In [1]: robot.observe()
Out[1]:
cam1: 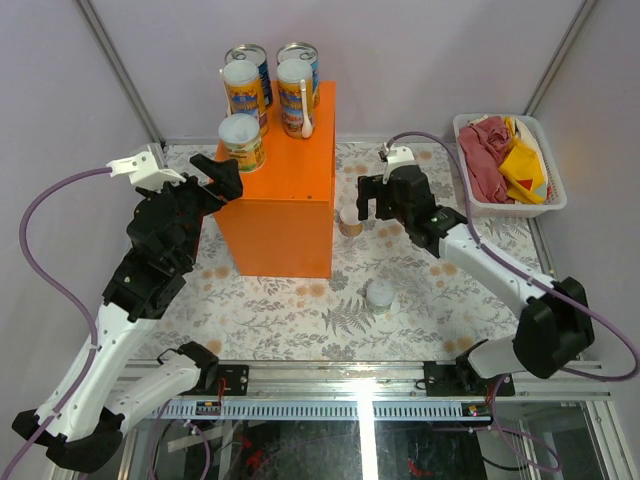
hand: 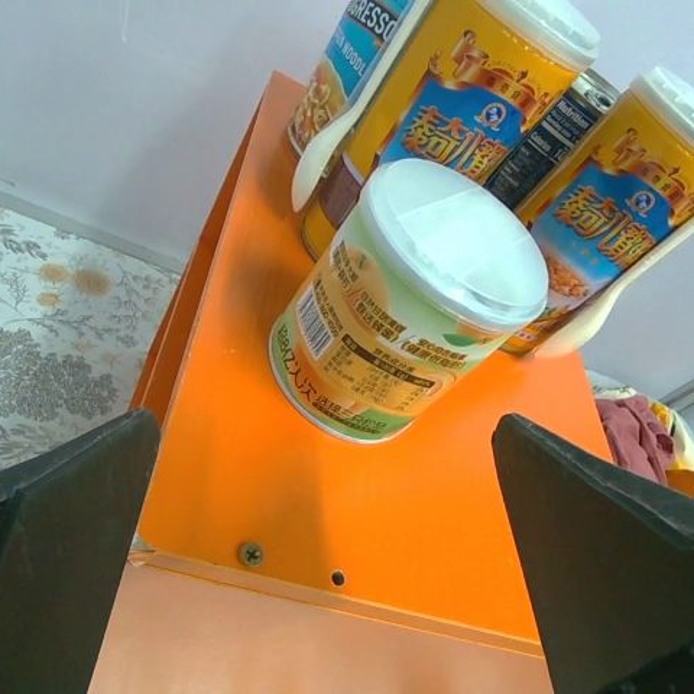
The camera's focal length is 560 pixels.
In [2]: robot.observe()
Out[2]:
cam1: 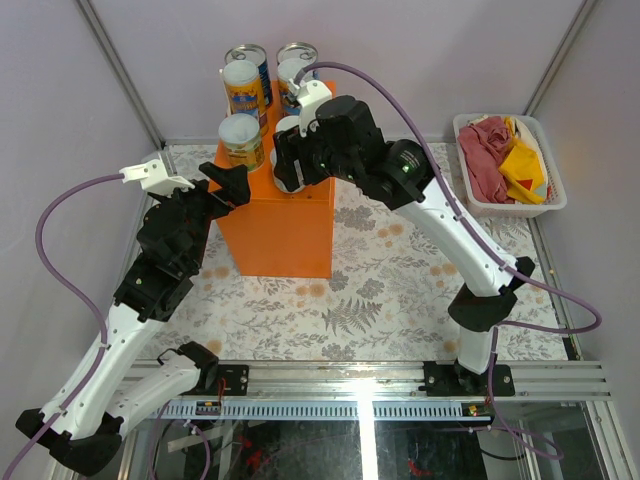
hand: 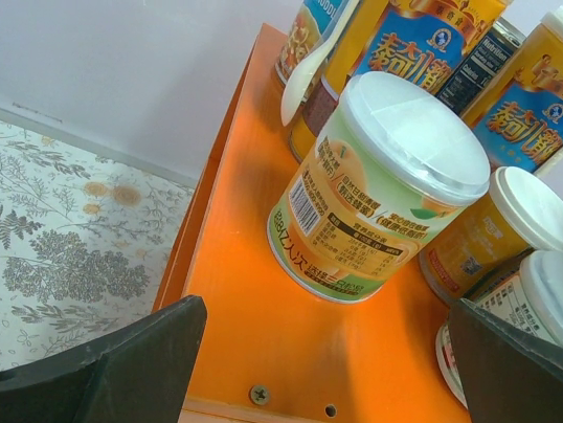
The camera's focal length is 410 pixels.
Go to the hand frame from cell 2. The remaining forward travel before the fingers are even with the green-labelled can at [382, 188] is 0.039m.
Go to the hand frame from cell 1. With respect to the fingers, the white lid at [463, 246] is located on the right.
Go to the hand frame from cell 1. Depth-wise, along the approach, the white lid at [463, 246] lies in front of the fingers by 0.062m.
